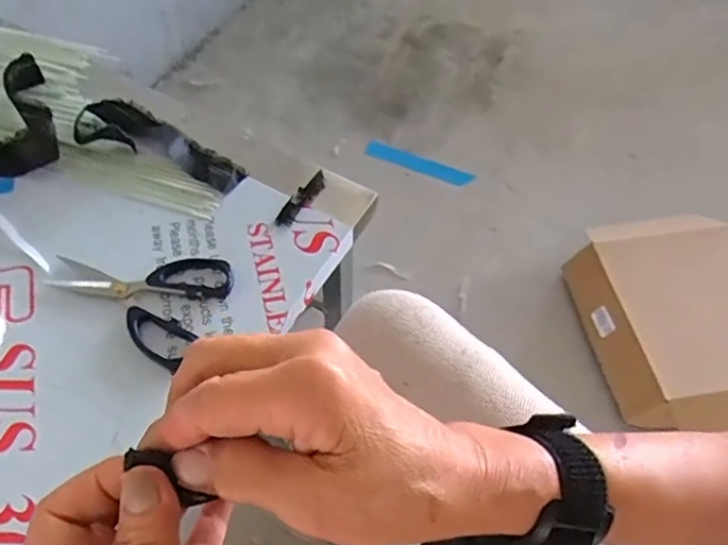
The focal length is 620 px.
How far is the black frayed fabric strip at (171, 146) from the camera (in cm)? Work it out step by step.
Endpoints: (76, 116), (248, 175)
Physical span ≈ 21.2 cm
Span in the image = √((248 - 76)² + (175 - 116)²) = 182 px
Depth = focal length × physical span / span in the image = 620 × 21.2 / 182 = 72.2 cm
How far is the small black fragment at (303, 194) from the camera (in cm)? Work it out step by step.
Endpoints: (323, 173), (276, 225)
Physical span ≈ 7.8 cm
Span in the image = √((323 - 276)² + (225 - 173)²) = 70 px
Depth = focal length × physical span / span in the image = 620 × 7.8 / 70 = 69.1 cm
